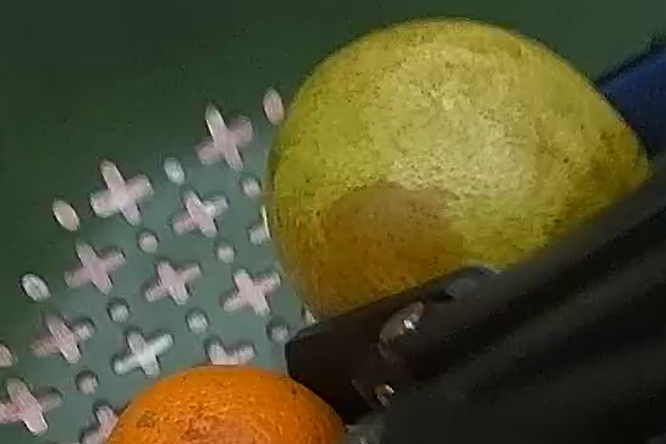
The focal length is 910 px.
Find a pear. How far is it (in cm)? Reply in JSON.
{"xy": [441, 158], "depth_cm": 12.7}
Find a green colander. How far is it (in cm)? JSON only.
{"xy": [15, 45], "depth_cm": 19.7}
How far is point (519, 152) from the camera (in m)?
0.126
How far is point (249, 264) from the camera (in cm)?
22.9
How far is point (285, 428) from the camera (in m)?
0.124
